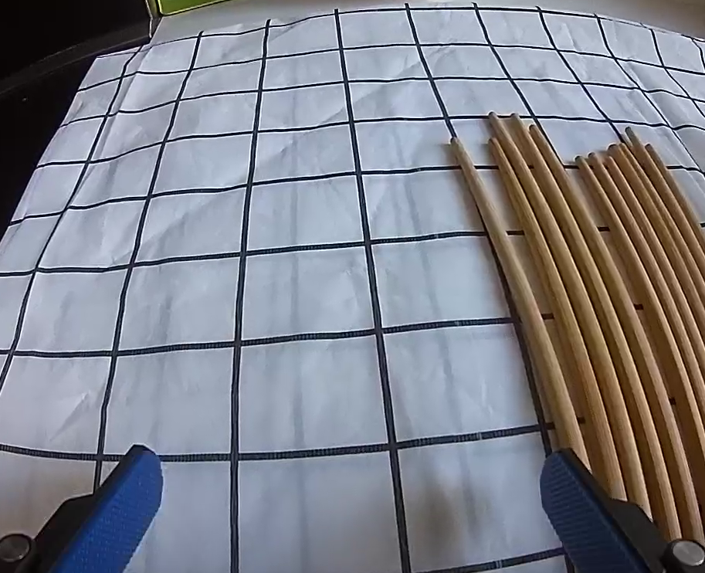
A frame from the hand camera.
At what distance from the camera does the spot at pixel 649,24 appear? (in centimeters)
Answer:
33.1 cm
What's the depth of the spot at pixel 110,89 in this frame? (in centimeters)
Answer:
24.9 cm
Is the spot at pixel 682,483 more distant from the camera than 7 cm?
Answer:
yes
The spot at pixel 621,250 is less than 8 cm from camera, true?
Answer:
no
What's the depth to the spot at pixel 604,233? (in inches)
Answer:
6.9 in
